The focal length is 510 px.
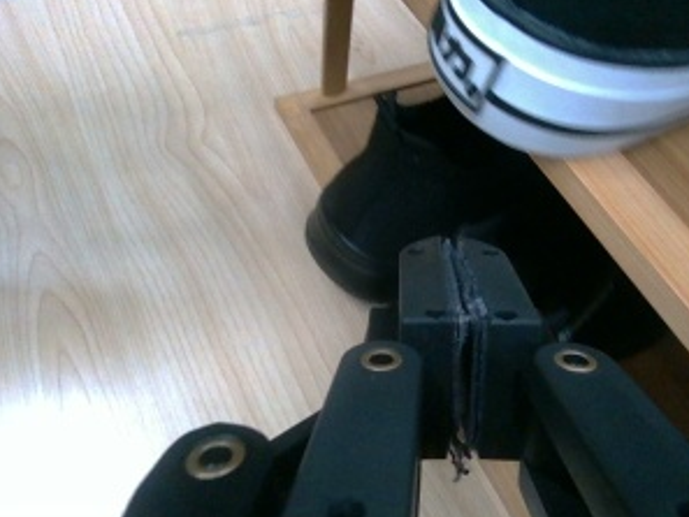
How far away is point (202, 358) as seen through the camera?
29.7 centimetres

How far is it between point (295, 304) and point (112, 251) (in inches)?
4.64

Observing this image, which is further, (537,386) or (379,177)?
(379,177)

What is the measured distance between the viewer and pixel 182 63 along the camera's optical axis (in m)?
0.416

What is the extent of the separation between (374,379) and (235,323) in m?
0.250

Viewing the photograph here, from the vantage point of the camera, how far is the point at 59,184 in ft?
1.145

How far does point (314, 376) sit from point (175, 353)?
80mm

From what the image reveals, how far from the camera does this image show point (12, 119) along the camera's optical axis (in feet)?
1.222

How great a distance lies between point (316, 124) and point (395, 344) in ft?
1.067

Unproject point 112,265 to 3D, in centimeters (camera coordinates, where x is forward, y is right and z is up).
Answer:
(32.3, -14.0, -0.4)

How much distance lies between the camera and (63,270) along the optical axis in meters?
0.318

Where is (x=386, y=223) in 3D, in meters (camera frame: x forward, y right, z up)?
(0.260, 0.022, 0.018)

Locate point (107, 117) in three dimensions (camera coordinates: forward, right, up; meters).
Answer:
(0.382, -0.169, 0.102)

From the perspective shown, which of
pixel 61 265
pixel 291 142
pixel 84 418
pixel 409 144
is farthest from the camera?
pixel 291 142

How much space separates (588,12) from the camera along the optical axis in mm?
120

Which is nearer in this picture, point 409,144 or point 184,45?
point 409,144

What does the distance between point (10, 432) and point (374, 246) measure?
0.206m

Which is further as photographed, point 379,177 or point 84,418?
point 84,418

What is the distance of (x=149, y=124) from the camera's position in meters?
0.382

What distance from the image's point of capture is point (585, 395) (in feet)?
0.203

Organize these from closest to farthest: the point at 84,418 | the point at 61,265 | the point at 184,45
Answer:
the point at 84,418, the point at 61,265, the point at 184,45

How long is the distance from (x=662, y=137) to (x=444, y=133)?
0.310ft

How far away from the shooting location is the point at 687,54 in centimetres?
12.2
